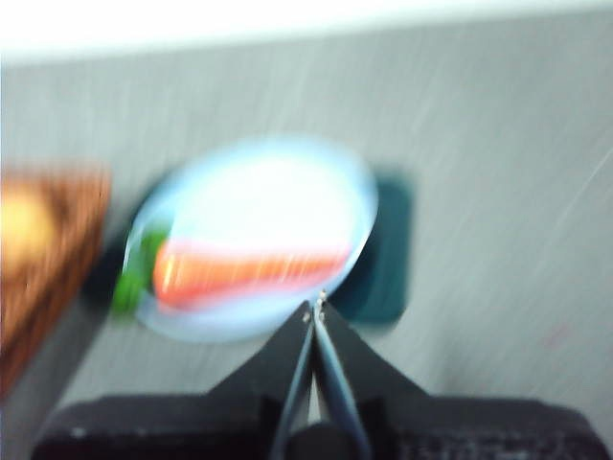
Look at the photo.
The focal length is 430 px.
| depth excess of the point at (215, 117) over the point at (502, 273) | 245 millimeters. |
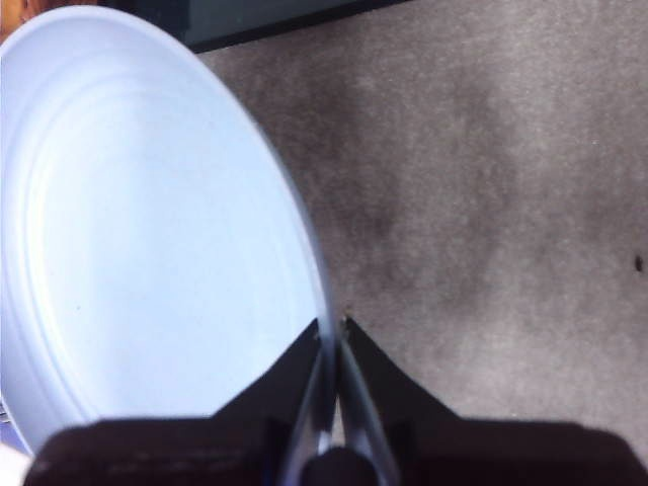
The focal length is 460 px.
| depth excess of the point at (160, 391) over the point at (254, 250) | 38 millimeters. |
